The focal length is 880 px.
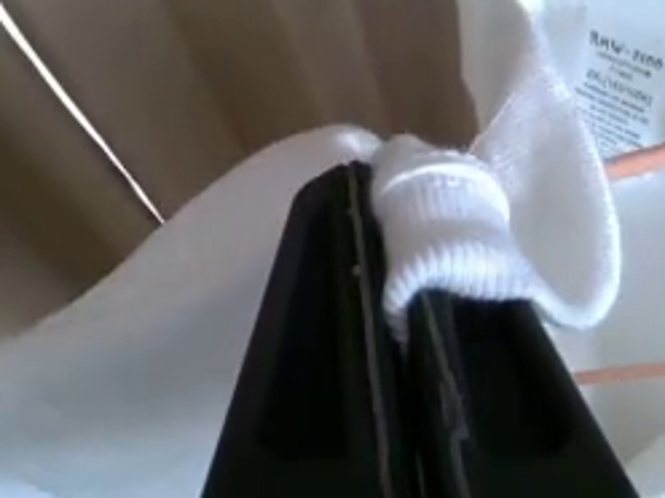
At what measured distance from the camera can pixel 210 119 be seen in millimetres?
951

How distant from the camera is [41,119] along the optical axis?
0.785 m

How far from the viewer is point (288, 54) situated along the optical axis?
87.4 centimetres

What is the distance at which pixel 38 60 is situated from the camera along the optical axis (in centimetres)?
72.8

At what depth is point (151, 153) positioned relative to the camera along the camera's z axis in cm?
88.7

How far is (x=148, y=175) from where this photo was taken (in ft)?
2.944

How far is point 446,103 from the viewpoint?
1.100m

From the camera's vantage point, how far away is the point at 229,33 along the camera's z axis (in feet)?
2.815

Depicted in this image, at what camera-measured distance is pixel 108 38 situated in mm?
770
